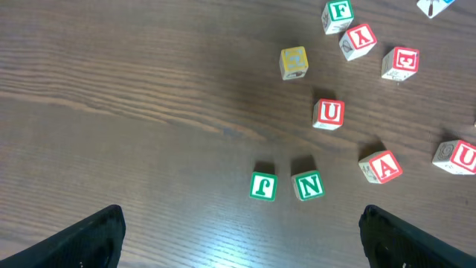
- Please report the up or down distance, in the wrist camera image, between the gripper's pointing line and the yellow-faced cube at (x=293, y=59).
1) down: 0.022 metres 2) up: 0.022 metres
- 2) up: 0.022 metres
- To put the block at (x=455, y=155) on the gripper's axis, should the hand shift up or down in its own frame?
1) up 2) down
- 2) down
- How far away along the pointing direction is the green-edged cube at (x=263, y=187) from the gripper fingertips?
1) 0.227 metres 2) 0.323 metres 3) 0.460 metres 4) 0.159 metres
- 4) 0.159 metres
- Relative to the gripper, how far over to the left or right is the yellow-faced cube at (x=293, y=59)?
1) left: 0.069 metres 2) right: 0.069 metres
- 2) right: 0.069 metres
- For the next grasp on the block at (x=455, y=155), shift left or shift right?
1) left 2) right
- 2) right
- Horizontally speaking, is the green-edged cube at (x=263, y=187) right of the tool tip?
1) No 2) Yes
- 2) Yes
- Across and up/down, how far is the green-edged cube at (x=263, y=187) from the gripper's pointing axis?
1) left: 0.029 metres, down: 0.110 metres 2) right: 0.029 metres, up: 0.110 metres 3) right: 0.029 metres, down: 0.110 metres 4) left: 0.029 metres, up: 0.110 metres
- 3) right: 0.029 metres, down: 0.110 metres
